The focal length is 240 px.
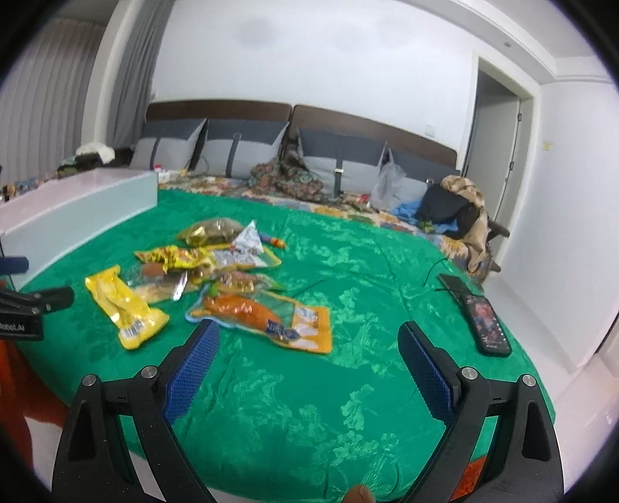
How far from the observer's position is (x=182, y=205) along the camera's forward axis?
1.989 ft

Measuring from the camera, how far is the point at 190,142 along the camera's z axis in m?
1.399

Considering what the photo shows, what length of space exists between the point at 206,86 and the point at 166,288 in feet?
6.097

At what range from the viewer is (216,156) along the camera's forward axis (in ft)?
4.479

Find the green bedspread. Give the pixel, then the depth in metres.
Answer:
(310, 418), 0.179 metres

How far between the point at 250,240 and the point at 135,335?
0.247 m

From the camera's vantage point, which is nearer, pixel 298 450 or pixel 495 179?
pixel 298 450

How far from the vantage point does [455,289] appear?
436 millimetres

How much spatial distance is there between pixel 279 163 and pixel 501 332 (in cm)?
143.9

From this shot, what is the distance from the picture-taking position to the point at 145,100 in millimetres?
1362

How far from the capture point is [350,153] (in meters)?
1.390

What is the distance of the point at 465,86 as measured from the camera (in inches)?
48.83

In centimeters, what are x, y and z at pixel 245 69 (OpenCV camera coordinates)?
(-45.5, -139.5, 133.6)

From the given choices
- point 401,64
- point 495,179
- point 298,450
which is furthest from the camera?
point 495,179

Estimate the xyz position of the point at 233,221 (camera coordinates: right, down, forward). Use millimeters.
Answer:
(-134, -64, 421)

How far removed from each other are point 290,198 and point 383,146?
30.81 inches

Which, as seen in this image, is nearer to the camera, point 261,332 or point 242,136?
point 261,332

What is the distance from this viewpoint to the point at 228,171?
4.508 feet
